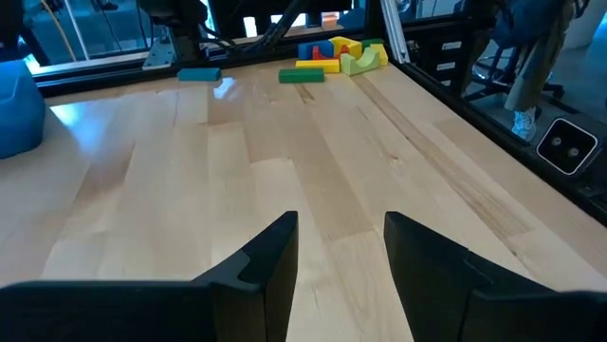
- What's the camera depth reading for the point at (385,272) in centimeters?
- about 23.9 cm
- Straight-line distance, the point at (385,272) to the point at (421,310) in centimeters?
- about 17.0 cm
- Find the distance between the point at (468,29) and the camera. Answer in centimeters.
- about 64.6 cm
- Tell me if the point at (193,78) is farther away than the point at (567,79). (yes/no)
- no
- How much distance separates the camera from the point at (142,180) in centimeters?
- about 34.1 cm
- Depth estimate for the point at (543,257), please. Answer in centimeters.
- about 24.0 cm
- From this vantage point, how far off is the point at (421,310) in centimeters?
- about 7.7 cm
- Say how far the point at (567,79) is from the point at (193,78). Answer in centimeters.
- about 262.5 cm
